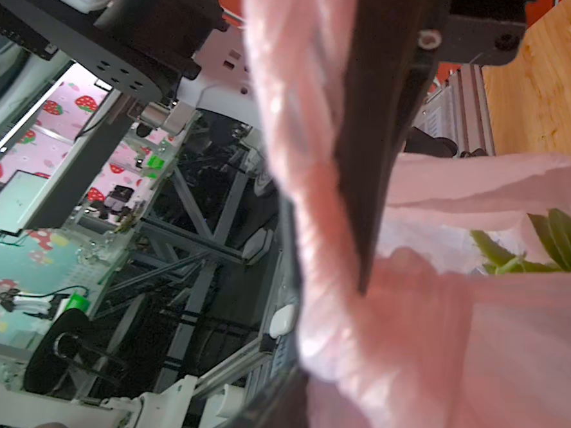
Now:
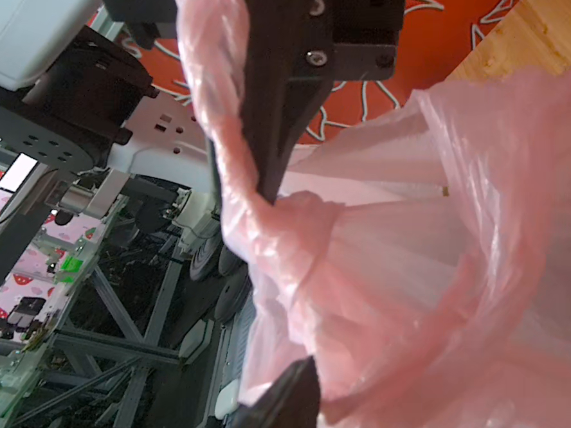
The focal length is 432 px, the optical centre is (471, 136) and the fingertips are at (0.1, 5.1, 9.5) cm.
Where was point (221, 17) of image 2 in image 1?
out of view
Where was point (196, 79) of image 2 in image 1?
[272, 102]
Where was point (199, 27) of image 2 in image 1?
[280, 9]
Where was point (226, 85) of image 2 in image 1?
[316, 107]
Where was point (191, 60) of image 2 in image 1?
[266, 69]
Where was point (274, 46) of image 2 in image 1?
[393, 45]
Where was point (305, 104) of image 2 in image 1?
[411, 104]
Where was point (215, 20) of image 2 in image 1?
out of view
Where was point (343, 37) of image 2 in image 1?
[460, 7]
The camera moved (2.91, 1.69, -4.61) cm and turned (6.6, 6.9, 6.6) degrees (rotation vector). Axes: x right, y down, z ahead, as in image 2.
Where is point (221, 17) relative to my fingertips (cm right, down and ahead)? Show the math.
In image 1: out of view, so can't triangulate
Estimated depth ~ 10.5 cm
Right of the camera ~ -6.1 cm
Down from the camera ~ -2.7 cm
Offset = (right, down, depth) - fingertips = (-6.1, -2.7, 10.5) - (0.1, 5.1, 9.5) = (-6.2, -7.8, 1.0) cm
Between the fingers? no
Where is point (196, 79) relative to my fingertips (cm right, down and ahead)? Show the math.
In image 1: (272, 102)
Lens distortion: small
Corrected for the turn = (272, 102) rotated by (-6.6, -6.9, -6.6) degrees = (205, 179)
Shift in y = 179 - 79 = 100 px
Pixels from centre = 179 - 136 = 43 px
Depth = (focal length * move down - pixels from centre * move ahead) / shift = (432 * 1.69 - 43 * (-4.61)) / 100 = (730.08 - (-198.23)) / 100 = 928.31 / 100 = 9.3 cm
Right of the camera = (x - centre x) * depth / focal length = (196 - 471) * 9.3 / 432 = -5.9 cm
Down from the camera = (y - centre y) * depth / focal length = (79 - 136) * 9.3 / 432 = -1.2 cm
Offset = (right, down, depth) - fingertips = (-5.9, -1.2, 9.3) - (0.1, 5.1, 9.5) = (-6.0, -6.3, -0.2) cm
Between the fingers? no
